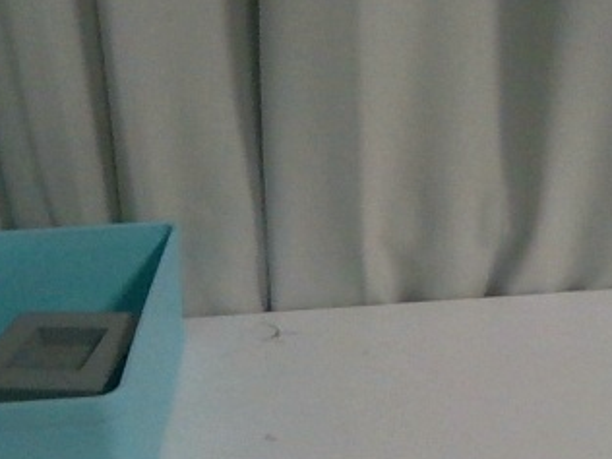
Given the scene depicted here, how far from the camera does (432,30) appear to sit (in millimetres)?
596

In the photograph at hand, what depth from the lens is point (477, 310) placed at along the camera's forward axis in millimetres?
669

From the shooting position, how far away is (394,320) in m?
0.66

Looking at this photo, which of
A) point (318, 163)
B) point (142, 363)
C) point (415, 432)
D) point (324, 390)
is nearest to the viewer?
point (142, 363)

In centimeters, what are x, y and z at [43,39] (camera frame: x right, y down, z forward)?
(-18.2, -13.0, 56.7)

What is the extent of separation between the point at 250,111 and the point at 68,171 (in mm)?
147

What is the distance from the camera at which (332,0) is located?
566 millimetres

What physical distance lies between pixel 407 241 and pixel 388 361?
118 millimetres

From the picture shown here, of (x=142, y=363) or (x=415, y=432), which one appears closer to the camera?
(x=142, y=363)

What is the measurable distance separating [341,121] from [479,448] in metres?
0.27

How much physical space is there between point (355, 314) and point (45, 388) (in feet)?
0.98

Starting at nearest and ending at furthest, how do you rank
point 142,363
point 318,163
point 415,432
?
point 142,363 < point 415,432 < point 318,163

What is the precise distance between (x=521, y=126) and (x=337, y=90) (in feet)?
0.51

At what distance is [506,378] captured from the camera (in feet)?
1.88

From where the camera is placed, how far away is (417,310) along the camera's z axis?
674mm

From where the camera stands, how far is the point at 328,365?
603 millimetres

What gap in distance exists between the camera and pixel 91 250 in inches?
24.27

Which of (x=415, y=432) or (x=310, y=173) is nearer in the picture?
(x=415, y=432)

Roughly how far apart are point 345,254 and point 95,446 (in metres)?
0.30

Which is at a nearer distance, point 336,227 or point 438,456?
point 438,456

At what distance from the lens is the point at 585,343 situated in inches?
24.16

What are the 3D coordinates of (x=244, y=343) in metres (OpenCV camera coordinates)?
(-0.050, 0.095, 0.639)

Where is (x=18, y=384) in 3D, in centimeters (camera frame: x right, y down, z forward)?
(-16.9, 9.1, 45.3)
